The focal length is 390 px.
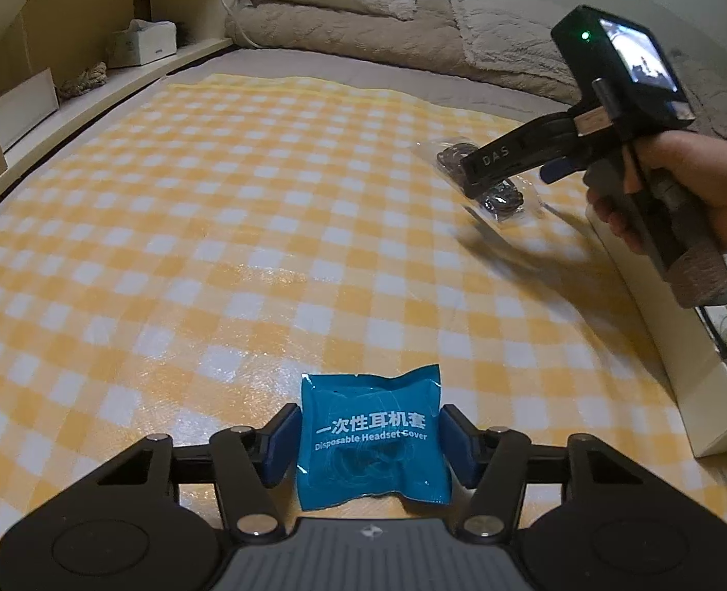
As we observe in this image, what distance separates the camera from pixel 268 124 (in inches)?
15.60

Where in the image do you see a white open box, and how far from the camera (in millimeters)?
(680, 359), 187 millimeters

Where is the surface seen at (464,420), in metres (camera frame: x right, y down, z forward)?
(0.033, 0.040, 0.117)

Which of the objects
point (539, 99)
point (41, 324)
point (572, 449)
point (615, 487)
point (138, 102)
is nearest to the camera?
point (615, 487)

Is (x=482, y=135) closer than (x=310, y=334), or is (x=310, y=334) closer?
(x=310, y=334)

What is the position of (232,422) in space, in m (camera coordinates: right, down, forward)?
(-0.057, 0.055, 0.154)

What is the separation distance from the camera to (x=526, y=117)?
0.545 meters

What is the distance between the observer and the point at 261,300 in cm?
21.0

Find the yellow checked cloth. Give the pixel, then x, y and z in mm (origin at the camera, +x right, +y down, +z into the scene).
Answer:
(228,235), at (-91, -41, 247)

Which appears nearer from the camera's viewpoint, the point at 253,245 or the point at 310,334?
the point at 310,334

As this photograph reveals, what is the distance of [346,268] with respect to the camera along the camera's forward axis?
241 millimetres

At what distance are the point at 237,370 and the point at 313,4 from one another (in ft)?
2.830

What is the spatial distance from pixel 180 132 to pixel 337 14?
56.4cm

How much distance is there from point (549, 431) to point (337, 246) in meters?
0.173

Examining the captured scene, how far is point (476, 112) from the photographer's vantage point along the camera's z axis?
0.516 meters

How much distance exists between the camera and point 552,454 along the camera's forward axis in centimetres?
8.7

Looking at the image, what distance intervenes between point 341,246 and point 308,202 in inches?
2.28

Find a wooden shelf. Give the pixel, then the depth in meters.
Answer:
[136,73], 0.493 meters

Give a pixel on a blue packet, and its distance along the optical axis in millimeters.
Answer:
(371, 441), 127 millimeters

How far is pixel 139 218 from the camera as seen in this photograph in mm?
249

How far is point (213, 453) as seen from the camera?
0.276 feet

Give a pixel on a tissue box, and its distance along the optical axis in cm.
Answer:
(143, 42), 52.0 cm
